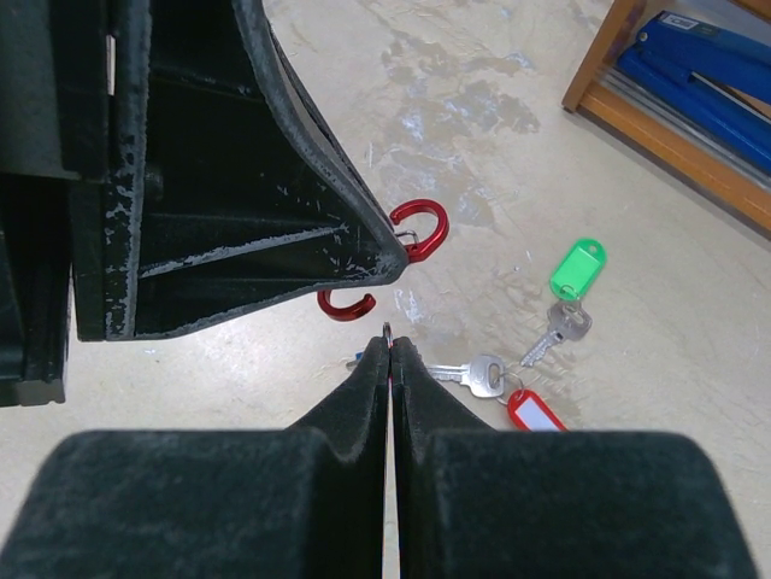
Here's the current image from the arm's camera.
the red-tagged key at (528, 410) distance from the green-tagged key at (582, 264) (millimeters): 100
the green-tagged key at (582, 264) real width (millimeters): 23
